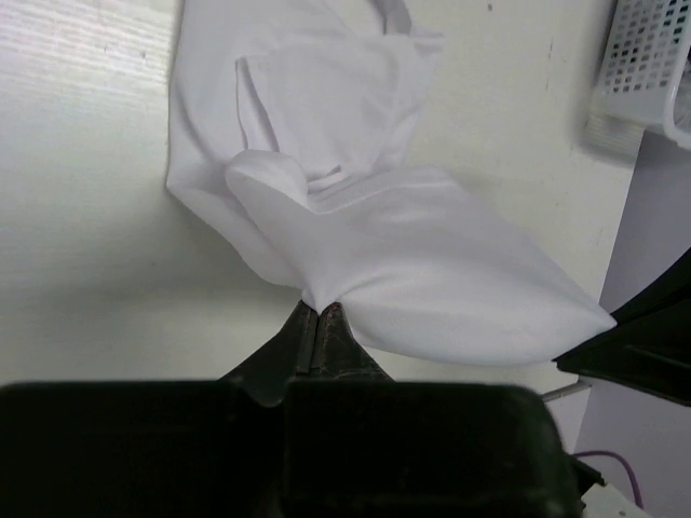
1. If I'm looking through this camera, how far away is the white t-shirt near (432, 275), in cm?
The range from the camera to the white t-shirt near (432, 275) is 18.2 centimeters.
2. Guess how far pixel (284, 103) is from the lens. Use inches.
From where the picture was taken, pixel (284, 103) is about 12.6 inches away.
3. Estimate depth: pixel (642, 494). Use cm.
Pixel (642, 494) is at a depth of 70.2 centimeters.
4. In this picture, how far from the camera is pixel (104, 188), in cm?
From the lens, pixel (104, 188) is about 27.2 centimeters away.
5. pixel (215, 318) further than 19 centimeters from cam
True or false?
True.
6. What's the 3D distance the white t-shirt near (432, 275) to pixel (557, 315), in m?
Pixel (557, 315) lies at a distance from the white t-shirt near (432, 275) of about 0.081 meters.
